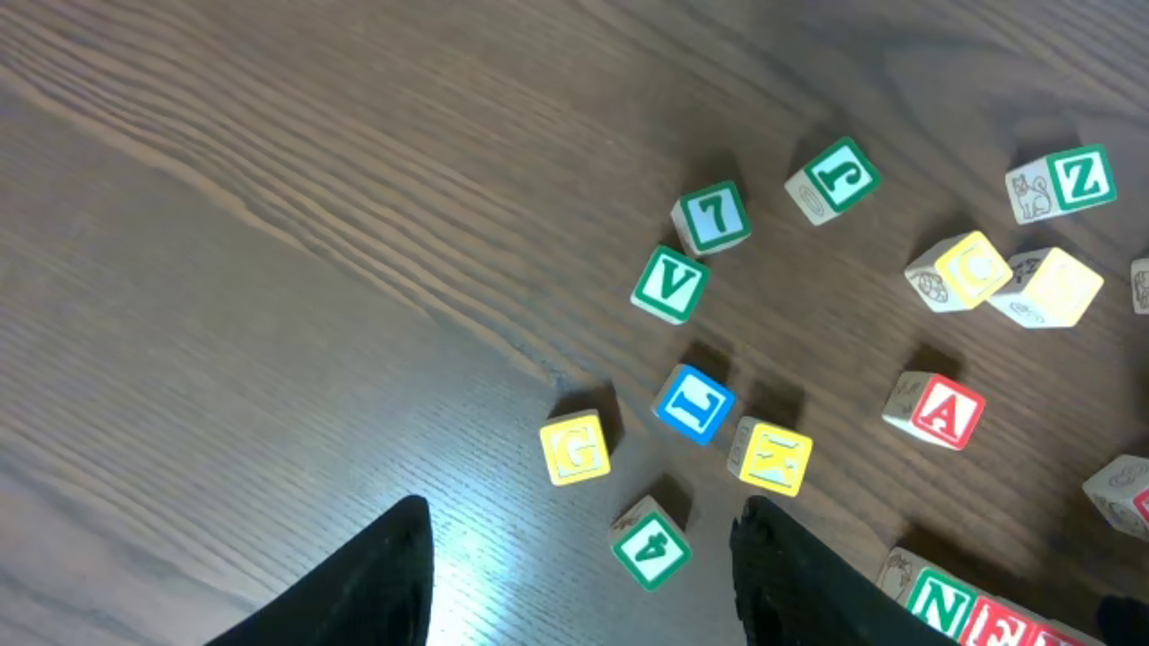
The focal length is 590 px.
<question>What's the minimum gripper opening that fits around the yellow cube located at column 577, row 454 (mm)?</question>
<answer>About 30 millimeters</answer>
<question>What's the range from the camera to the yellow-topped cube located at column 956, row 277 (mm)?</question>
<answer>About 289 millimeters</answer>
<question>With the gripper opened to 20 millimeters, will the blue cube located at column 692, row 406 fit between the fingers? Answer yes or no.</question>
<answer>No</answer>
<question>please estimate depth for the blue cube located at column 692, row 406
(Unit: mm)</question>
<answer>About 290 millimeters</answer>
